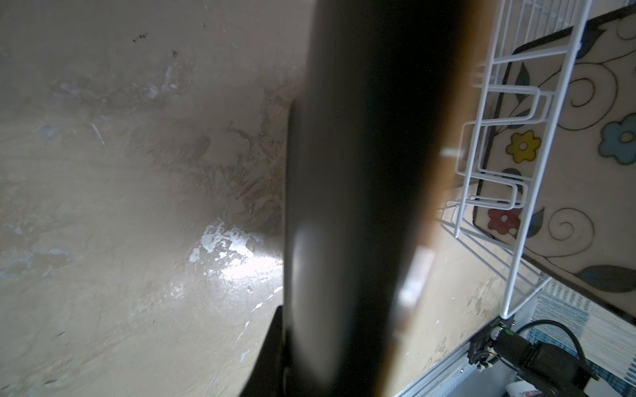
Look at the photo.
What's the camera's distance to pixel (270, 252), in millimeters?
204 millimeters
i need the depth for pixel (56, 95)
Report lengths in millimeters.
120 millimeters
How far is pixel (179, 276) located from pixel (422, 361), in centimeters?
45.8 centimeters
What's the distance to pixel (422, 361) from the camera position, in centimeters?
41.1 centimeters
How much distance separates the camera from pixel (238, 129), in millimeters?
167 millimeters
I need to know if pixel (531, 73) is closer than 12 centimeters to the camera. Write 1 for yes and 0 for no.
0
